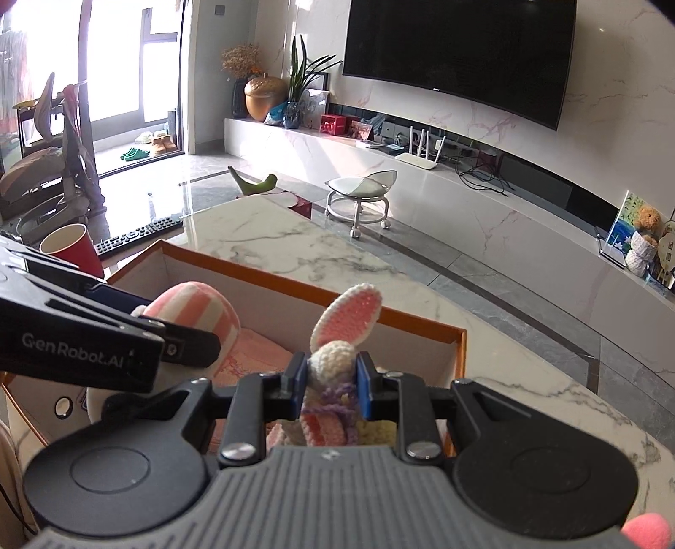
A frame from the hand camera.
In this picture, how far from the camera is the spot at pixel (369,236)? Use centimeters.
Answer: Around 141.6 centimeters
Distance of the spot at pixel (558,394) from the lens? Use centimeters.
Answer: Around 30.7 centimeters
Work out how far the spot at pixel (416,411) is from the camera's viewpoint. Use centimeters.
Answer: Around 7.5 centimeters
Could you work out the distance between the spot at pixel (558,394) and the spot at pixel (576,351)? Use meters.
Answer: Around 0.910 meters
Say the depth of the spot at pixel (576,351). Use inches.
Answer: Around 36.5 inches
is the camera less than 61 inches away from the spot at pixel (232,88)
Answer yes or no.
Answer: No
